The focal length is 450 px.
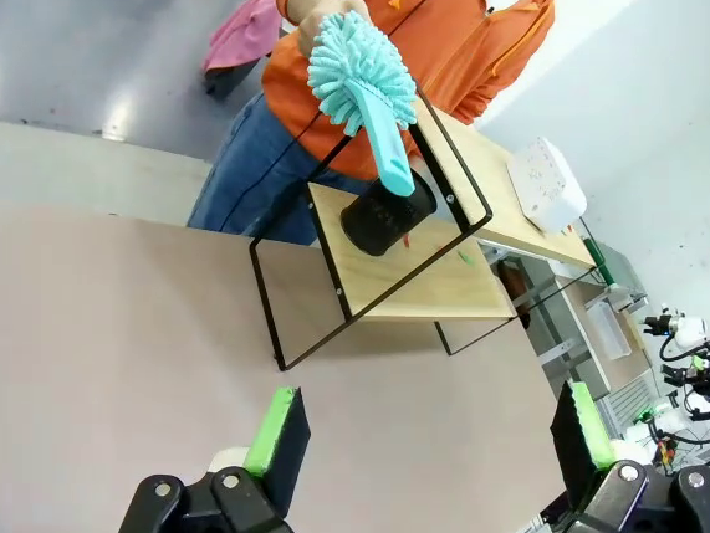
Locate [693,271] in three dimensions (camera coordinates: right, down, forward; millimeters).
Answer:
(2539, 31, 2728)

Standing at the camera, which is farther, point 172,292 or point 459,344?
point 459,344

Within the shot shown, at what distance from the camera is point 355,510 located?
0.54 metres

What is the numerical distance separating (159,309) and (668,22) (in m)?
2.65

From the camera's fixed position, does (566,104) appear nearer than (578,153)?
Yes

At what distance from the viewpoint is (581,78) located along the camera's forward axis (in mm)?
2091

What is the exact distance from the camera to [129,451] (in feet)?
1.33

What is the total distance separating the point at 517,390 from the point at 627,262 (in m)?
2.00

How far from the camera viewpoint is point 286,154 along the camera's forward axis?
0.89 meters

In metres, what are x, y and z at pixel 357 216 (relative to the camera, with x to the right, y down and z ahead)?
(0.003, -0.064, 0.576)

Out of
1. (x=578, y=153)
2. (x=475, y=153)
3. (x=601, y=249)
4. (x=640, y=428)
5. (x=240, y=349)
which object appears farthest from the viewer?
(x=578, y=153)

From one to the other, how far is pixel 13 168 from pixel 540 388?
171.1 cm

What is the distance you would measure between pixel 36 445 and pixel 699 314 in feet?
12.21

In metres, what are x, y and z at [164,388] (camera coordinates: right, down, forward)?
(-0.219, 0.139, 0.475)

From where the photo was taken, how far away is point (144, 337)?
19.38 inches

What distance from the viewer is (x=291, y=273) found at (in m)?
0.72

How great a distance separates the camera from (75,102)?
4.723ft

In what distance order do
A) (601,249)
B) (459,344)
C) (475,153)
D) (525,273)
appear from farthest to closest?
(525,273)
(601,249)
(459,344)
(475,153)

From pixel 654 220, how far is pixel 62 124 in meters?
3.76

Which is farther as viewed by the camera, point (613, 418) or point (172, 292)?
point (613, 418)

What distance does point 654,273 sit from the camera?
296.2cm

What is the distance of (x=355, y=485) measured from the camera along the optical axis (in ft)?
1.86

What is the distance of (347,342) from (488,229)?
1.165 ft
